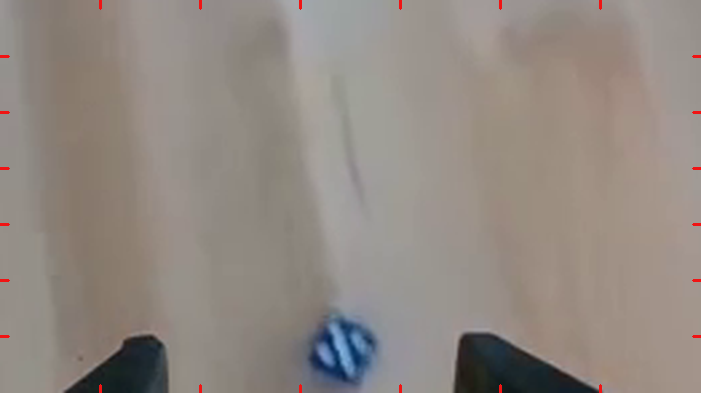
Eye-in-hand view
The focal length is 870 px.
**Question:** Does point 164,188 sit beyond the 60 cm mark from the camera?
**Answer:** No

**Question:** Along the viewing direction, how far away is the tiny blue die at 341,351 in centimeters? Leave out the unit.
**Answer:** 20.6

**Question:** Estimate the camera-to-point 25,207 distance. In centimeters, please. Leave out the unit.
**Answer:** 23.0

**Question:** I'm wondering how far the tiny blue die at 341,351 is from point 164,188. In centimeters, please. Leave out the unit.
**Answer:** 6.6

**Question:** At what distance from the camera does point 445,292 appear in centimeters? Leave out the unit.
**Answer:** 22.0

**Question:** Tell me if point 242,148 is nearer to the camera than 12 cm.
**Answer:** No

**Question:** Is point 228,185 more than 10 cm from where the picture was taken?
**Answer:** Yes

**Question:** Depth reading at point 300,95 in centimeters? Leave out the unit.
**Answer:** 23.7

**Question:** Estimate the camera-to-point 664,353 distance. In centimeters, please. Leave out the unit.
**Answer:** 21.4

